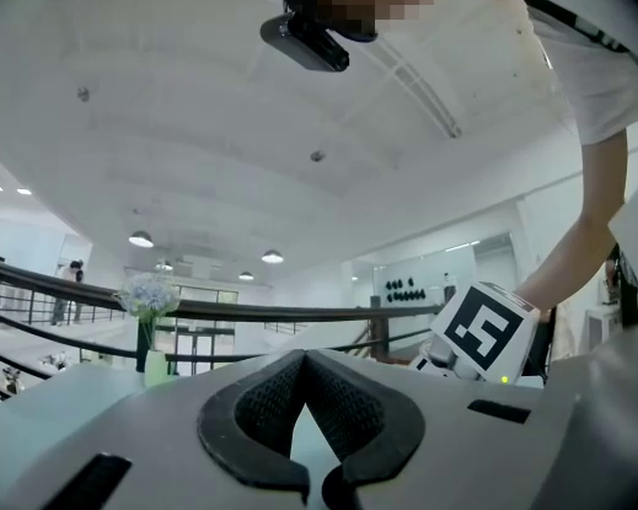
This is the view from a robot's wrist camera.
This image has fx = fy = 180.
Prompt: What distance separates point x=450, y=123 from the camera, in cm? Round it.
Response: 221 centimetres

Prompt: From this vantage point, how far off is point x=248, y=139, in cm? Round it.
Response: 260 centimetres

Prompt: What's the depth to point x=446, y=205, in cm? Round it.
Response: 238 centimetres

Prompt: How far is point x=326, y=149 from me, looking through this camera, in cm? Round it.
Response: 304 centimetres

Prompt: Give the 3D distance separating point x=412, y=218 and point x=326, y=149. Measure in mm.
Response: 1861 millimetres

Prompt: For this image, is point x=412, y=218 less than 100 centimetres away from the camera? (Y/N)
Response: N

